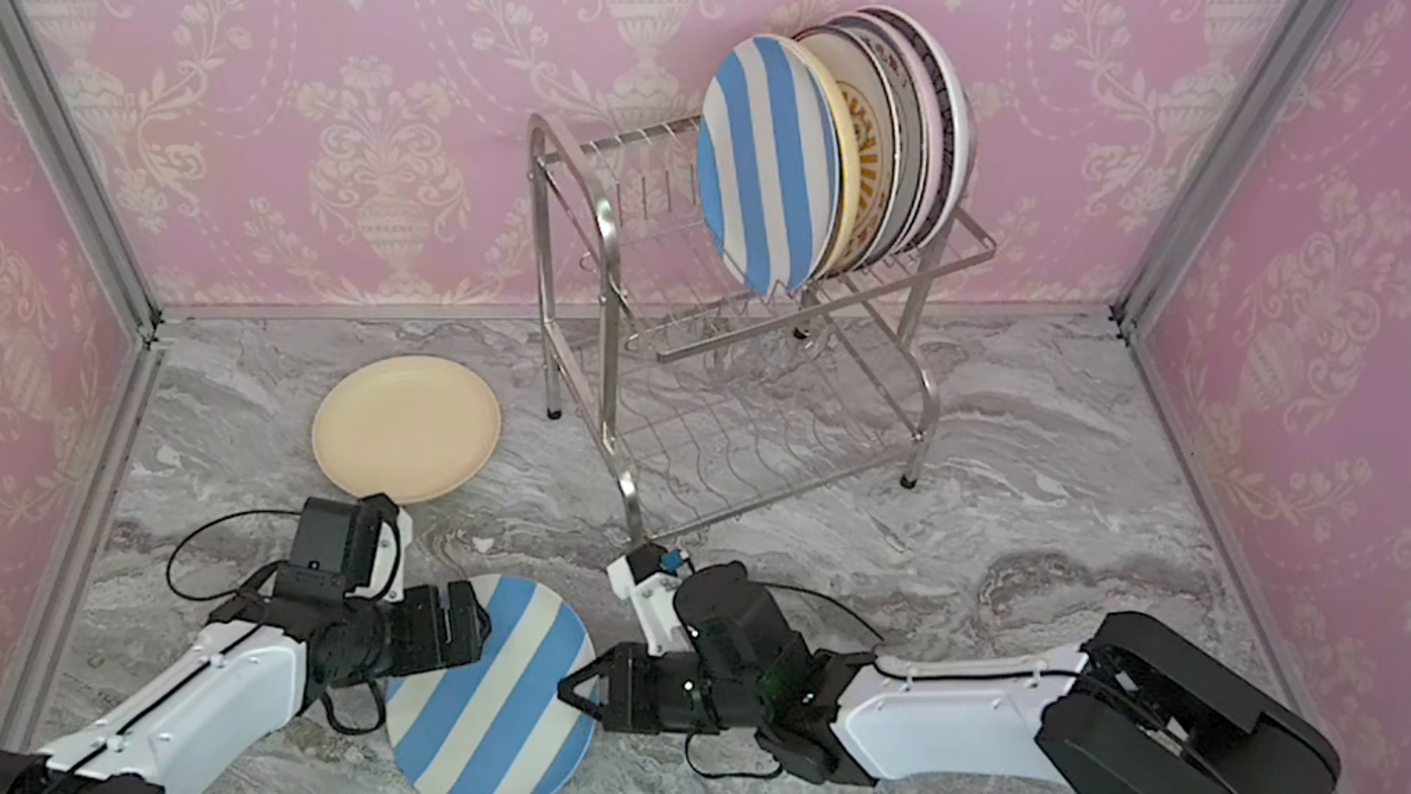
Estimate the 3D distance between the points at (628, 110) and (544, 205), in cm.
21.4
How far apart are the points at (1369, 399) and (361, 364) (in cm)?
99.0
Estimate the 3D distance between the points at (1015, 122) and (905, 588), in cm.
49.1
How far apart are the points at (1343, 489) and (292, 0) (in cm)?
106.8
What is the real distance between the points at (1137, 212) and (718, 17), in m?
0.551
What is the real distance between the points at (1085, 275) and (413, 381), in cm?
81.0
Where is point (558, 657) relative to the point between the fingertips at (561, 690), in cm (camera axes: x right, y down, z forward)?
-0.3, -2.3, 1.7
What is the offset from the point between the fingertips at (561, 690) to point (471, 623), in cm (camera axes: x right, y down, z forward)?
-7.0, -6.4, -3.9
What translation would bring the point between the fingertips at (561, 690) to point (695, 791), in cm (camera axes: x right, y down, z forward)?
11.3, 8.9, 1.0
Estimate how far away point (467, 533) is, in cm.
104.7
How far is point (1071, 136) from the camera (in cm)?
108.0
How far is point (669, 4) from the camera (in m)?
0.972
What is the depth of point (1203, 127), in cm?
107.7
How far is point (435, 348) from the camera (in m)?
1.211
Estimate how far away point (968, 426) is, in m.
1.132
